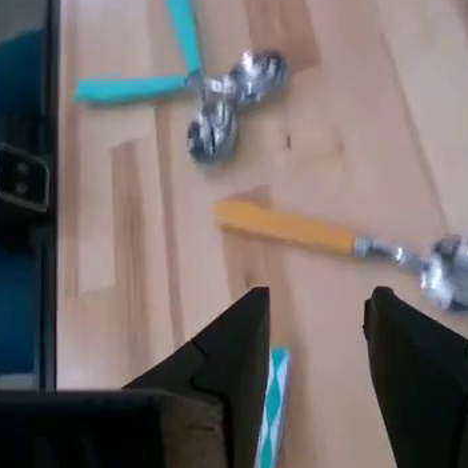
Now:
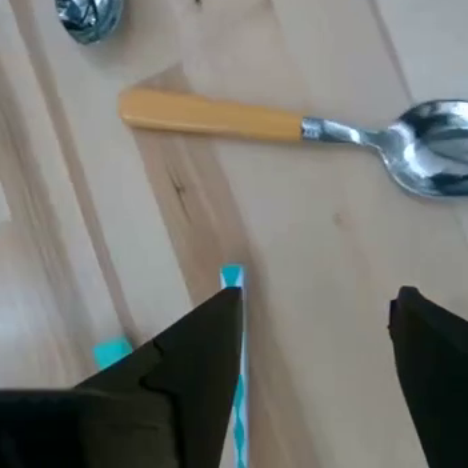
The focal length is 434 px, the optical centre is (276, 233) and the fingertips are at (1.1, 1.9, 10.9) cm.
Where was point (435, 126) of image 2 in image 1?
[462, 257]
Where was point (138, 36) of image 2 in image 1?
[240, 163]
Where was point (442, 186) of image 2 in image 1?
[463, 310]
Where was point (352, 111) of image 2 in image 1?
[396, 236]
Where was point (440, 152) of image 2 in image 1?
[464, 281]
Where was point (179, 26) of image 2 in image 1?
[272, 159]
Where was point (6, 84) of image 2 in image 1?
[137, 186]
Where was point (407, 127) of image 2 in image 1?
[438, 255]
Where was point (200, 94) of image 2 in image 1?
[279, 209]
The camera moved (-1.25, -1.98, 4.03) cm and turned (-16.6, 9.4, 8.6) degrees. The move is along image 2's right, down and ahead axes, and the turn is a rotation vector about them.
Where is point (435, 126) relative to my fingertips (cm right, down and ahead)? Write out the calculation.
Same point in image 1: (462, 257)
Lens distortion: small
Corrected for the turn = (462, 257) rotated by (16.6, -9.4, -8.6) degrees = (379, 109)
Shift in x = 379 - 435 = -56 px
Pixels from centre = 379 - 276 = 103 px
Depth = (focal length · move right - pixels from centre · move ahead) / shift = (434 · (-1.25) - 103 · 4.03) / (-56) = (-542.5 - 415.09) / (-56) = -957.59 / (-56) = 17.1 cm
Right of the camera = (x - centre x) · depth / focal length = (435 - 276) · 17.1 / 434 = 6.3 cm
Down from the camera = (y - centre y) · depth / focal length = (126 - 233) · 17.1 / 434 = -4.2 cm
From the fingertips = (right, down, depth) - fingertips = (6.3, -4.2, 17.1) - (1.1, 1.9, 10.9) = (5.2, -6.1, 6.2) cm
Between the fingers? no
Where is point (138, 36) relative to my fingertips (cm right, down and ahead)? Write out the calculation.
Same point in image 1: (240, 163)
Lens distortion: small
Corrected for the turn = (240, 163) rotated by (16.6, -9.4, -8.6) degrees = (137, 32)
Shift in y = 32 - 36 = -4 px, too small to triangulate
Estimated depth ≈ 21.8 cm
Right of the camera = (x - centre x) · depth / focal length = (138 - 276) · 21.8 / 434 = -6.9 cm
Down from the camera = (y - centre y) · depth / focal length = (36 - 233) · 21.8 / 434 = -9.9 cm
From the fingertips = (right, down, depth) - fingertips = (-6.9, -9.9, 21.8) - (1.1, 1.9, 10.9) = (-8.0, -11.8, 10.9) cm
Between the fingers? no
